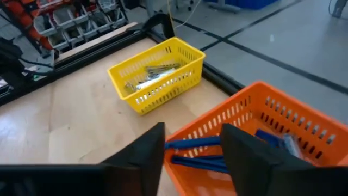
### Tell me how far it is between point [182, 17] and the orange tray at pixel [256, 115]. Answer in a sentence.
They're about 118.9 inches apart.

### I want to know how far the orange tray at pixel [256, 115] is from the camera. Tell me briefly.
9.2 inches.

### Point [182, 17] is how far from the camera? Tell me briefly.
About 114.9 inches.

